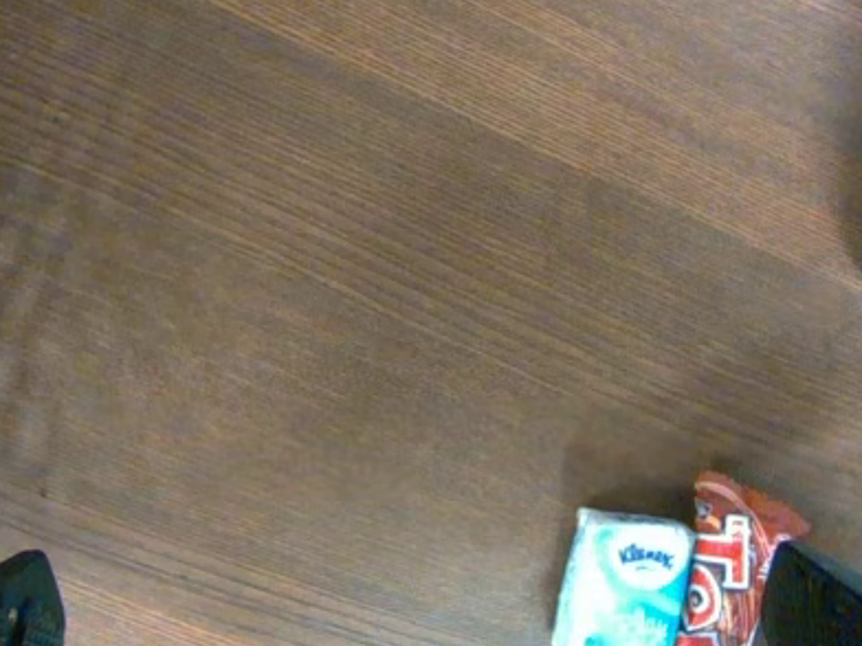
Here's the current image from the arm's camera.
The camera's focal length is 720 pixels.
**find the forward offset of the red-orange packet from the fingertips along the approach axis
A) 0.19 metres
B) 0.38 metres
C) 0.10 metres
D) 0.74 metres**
A

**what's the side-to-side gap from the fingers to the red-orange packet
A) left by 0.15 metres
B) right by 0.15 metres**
B

